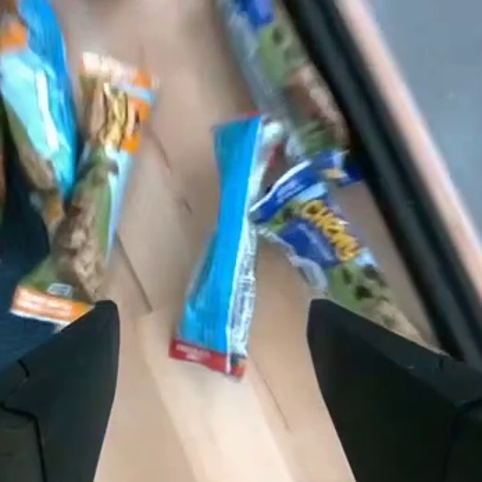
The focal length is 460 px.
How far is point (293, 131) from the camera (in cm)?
21.6
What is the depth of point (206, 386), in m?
0.227
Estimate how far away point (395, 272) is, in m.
0.225
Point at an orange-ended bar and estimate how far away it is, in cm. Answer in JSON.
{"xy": [79, 209], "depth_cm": 20.8}
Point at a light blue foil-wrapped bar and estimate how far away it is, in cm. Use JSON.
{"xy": [217, 243], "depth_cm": 20.4}
